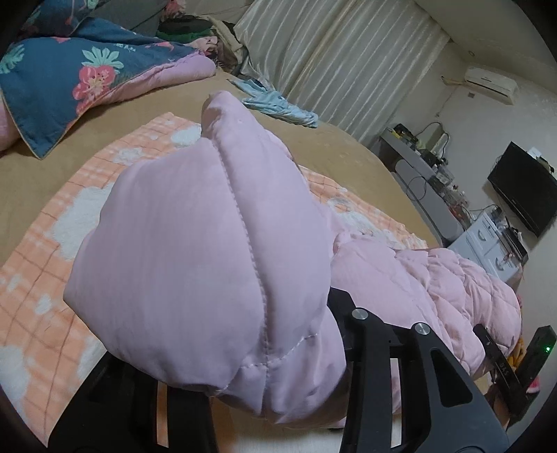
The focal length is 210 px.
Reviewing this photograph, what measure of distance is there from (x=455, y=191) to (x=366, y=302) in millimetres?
2272

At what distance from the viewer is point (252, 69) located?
6.475 feet

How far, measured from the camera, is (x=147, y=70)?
16.71 inches

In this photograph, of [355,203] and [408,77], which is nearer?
[355,203]

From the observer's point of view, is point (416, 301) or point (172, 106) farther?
point (172, 106)

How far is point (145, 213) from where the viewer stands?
0.052 meters

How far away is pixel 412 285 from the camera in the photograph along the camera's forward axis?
0.461 ft

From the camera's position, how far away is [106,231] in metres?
0.049

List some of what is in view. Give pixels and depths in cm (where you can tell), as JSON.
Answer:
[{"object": "puffy pink quilted jacket", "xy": [209, 244], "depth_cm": 5.0}, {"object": "orange-and-white checked blanket", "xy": [45, 278]}, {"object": "tan bed", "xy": [87, 139]}]

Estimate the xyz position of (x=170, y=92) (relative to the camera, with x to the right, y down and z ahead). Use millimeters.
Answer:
(-396, -472, 608)

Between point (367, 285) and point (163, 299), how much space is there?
12.4 centimetres

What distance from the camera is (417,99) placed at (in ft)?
6.950

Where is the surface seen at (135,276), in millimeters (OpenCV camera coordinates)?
(-36, 14, 44)

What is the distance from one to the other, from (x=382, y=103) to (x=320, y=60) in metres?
0.956

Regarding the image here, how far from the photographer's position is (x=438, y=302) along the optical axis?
0.445 ft

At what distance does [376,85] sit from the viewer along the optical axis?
2049 millimetres

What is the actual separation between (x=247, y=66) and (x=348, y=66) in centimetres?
117.8

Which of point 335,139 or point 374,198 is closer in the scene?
point 374,198
